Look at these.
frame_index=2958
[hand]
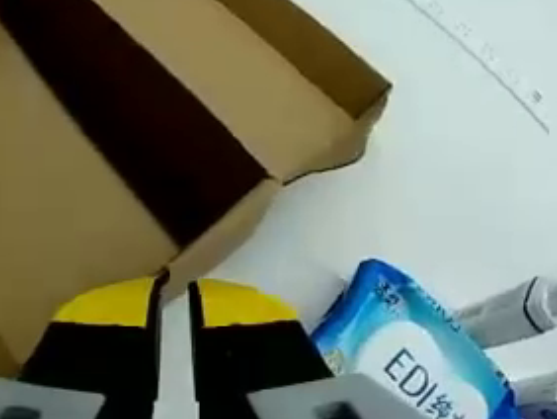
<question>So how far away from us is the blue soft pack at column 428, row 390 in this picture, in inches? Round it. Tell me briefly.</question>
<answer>9 inches.</answer>
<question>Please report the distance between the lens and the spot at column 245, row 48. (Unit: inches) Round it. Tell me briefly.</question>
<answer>It's 11 inches away.</answer>
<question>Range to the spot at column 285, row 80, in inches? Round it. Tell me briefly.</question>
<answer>It's 11 inches away.</answer>
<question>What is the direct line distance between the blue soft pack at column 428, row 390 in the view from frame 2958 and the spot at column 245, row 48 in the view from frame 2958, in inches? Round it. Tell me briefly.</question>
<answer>10 inches or so.</answer>
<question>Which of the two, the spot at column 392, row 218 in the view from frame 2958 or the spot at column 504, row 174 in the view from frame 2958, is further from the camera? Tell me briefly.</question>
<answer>That's the spot at column 504, row 174 in the view from frame 2958.</answer>
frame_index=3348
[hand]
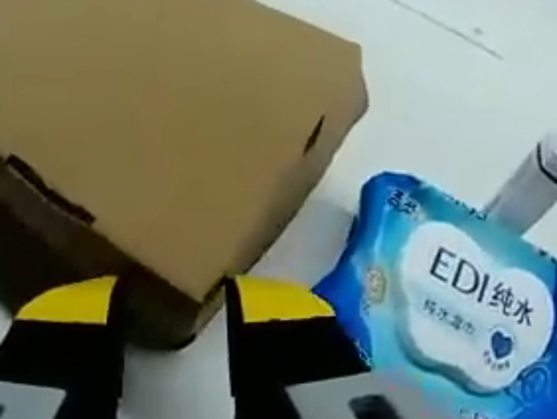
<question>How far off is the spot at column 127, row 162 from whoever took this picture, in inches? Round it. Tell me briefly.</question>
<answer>Approximately 5 inches.</answer>
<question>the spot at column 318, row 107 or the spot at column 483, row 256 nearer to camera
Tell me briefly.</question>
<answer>The closer one is the spot at column 318, row 107.</answer>
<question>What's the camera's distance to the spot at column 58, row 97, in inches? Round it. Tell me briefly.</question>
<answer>Depth: 5 inches.</answer>
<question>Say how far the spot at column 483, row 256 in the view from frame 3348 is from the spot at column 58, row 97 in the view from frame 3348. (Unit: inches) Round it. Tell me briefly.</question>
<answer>Looks like 9 inches.</answer>
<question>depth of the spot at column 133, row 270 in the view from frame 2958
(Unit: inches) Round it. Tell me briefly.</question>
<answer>It's roughly 9 inches from the lens.</answer>
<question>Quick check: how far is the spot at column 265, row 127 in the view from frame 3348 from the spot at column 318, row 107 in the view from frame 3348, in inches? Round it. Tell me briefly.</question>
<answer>About 1 inch apart.</answer>
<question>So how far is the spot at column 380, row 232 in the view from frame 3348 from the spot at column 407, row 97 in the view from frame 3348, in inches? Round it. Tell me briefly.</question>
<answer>7 inches</answer>
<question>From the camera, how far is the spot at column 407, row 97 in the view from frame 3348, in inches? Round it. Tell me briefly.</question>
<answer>Approximately 13 inches.</answer>
